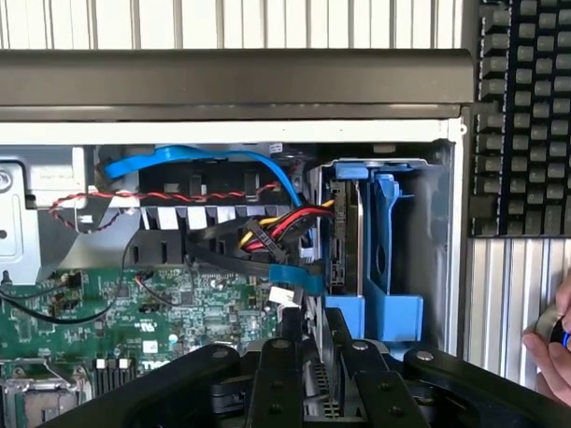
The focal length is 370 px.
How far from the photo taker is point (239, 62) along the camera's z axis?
0.590ft

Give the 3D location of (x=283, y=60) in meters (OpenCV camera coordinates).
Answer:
(-0.001, -0.076, 0.181)

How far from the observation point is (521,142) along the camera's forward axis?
324 millimetres

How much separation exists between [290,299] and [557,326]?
28.1 cm

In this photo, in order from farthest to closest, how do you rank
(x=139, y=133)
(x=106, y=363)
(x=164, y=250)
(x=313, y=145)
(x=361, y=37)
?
1. (x=361, y=37)
2. (x=106, y=363)
3. (x=164, y=250)
4. (x=313, y=145)
5. (x=139, y=133)

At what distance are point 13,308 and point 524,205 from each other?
1.582 ft

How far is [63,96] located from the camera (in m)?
0.178

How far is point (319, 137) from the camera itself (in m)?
0.183

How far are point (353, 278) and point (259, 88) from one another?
11.5cm

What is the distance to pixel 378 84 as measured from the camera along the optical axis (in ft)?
0.596

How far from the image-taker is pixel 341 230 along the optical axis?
0.199 m

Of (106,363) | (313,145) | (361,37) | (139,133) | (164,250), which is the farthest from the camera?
(361,37)

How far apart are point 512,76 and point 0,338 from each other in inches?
20.78

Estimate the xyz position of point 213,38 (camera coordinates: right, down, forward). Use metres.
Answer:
(-0.068, -0.166, 0.348)

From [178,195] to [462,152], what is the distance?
17.4 cm

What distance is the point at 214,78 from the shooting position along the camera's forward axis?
0.179 m

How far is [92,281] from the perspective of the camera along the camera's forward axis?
0.340 meters

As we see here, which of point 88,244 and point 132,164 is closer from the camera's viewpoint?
point 132,164

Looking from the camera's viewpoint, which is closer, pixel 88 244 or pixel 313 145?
pixel 313 145

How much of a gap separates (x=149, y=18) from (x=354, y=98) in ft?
0.862

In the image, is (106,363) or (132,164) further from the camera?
(106,363)

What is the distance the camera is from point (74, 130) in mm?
180

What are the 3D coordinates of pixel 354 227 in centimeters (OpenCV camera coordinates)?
(3.9, 0.8, 20.7)
